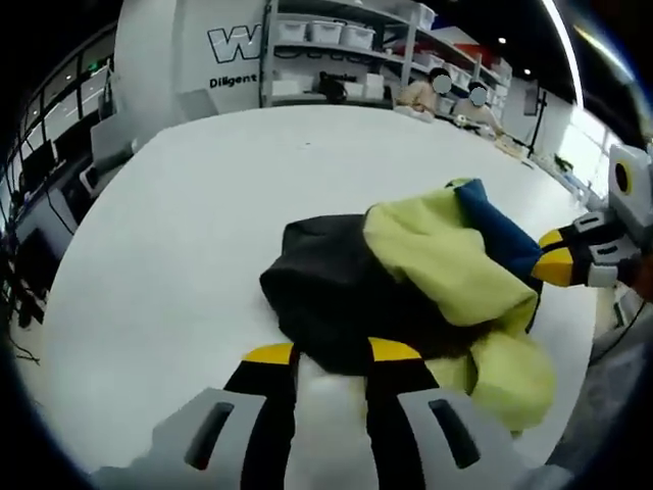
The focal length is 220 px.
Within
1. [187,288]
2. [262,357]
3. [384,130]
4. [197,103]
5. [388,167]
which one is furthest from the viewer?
[197,103]

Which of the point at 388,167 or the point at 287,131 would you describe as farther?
the point at 287,131

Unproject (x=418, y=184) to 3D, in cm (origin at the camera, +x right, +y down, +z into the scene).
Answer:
(13.7, -9.5, 31.2)

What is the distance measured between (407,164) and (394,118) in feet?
1.89

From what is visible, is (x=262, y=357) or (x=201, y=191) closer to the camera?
(x=262, y=357)

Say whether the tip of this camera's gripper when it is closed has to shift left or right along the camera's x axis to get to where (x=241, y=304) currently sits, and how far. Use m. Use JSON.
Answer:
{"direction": "left", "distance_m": 0.064}

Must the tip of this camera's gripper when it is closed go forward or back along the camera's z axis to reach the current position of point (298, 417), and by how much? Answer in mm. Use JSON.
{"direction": "back", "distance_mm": 29}

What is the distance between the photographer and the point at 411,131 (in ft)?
2.06

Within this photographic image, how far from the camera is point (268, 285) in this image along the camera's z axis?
135mm

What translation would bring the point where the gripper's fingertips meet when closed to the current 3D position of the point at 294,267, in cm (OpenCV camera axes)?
(-2.1, -3.6, 0.9)

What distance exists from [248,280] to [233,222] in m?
0.08

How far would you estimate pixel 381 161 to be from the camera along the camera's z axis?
1.188ft

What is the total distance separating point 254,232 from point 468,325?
19.7 cm

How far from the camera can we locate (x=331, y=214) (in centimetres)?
23.1

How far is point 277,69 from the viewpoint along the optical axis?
177.6cm

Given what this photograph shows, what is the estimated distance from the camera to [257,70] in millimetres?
1711

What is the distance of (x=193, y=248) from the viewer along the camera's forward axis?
18.0cm

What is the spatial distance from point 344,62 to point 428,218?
292.3 cm

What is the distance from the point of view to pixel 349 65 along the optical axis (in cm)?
206.0

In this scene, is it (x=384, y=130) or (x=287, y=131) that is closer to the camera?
(x=287, y=131)

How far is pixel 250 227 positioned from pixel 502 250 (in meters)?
0.23

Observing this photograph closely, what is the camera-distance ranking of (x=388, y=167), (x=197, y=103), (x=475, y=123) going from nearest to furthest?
(x=388, y=167) → (x=475, y=123) → (x=197, y=103)

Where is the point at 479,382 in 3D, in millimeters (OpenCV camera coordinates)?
(83, 78, 82)

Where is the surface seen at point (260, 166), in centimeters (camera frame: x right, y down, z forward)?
(-11.1, -12.2, 31.3)

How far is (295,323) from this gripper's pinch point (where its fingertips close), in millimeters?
20

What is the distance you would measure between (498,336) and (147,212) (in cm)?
40.4

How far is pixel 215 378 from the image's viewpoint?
104 mm
